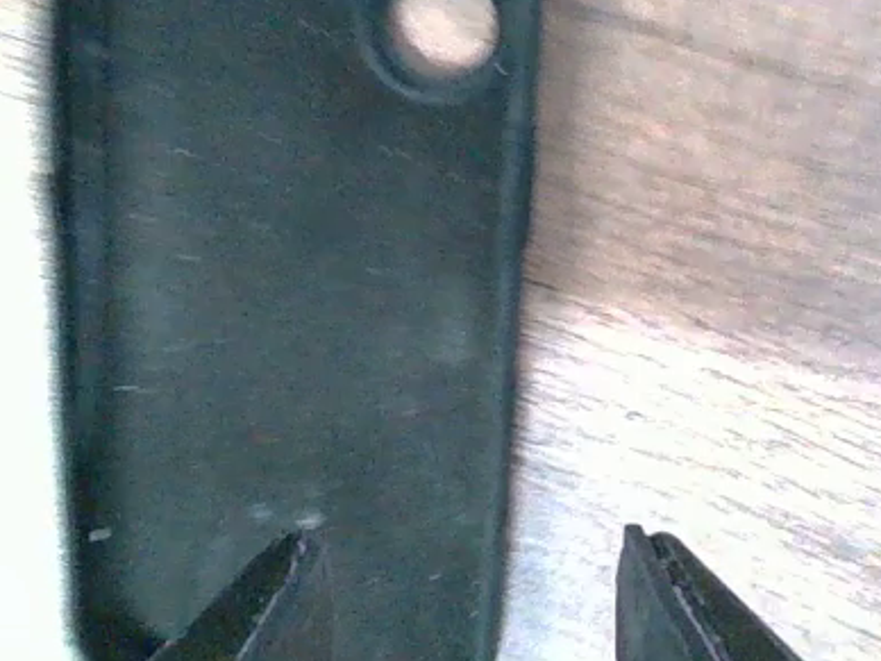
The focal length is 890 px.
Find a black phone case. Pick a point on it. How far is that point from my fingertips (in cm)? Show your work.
Where the fingertips would meet: at (475, 585), depth ≈ 9.5 cm
Black phone case: at (291, 210), depth ≈ 14.2 cm
Forward = object depth − fingertip depth = 14.2 − 9.5 = 4.7 cm
Right of the fingertips ≈ -2.9 cm
Down from the fingertips ≈ -4.3 cm
Total distance = √(forward² + right² + down²) = √(4.7² + (-2.9)² + (-4.3)²) = 7.0 cm
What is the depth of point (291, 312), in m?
0.145
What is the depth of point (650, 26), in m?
0.129
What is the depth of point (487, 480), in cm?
14.4
